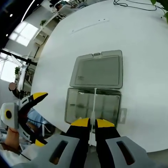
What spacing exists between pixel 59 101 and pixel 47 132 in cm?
92.9

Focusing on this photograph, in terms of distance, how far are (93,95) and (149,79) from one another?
176mm

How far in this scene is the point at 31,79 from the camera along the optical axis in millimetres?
2753

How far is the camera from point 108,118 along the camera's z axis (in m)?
0.185

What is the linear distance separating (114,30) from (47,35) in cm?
507.6

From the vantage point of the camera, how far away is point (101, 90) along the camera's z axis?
0.180 m

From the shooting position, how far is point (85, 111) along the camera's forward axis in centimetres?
23.3

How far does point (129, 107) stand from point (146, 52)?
0.182 metres

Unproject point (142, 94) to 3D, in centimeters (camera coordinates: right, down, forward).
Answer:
(15.4, 2.8, 14.8)

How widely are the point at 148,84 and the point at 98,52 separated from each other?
20.7 centimetres

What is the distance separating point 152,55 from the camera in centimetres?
14.2

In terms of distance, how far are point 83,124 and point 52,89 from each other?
32.7 cm

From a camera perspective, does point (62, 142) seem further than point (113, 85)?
No

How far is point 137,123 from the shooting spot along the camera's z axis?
13.6cm

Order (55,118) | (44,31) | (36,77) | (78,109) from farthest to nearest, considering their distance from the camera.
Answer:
(44,31), (36,77), (55,118), (78,109)

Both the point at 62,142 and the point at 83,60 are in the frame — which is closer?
the point at 62,142

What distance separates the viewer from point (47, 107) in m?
0.370

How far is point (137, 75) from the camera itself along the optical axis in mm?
166

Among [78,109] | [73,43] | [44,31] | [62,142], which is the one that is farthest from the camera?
[44,31]

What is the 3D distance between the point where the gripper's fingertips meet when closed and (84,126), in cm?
4.9

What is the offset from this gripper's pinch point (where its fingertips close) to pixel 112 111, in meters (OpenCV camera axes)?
(0.059, 0.011, 0.062)

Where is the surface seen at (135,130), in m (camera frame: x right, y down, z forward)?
(0.136, 0.126, 0.134)

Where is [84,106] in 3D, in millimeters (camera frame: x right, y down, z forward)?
(0, 75, 238)

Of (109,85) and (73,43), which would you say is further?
(73,43)

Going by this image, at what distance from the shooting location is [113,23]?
0.249m

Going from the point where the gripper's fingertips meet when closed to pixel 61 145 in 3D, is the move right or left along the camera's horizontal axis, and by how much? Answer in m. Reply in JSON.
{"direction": "left", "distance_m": 0.040}

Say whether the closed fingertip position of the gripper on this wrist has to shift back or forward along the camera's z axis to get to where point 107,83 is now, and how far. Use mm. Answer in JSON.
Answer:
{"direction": "forward", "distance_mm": 61}
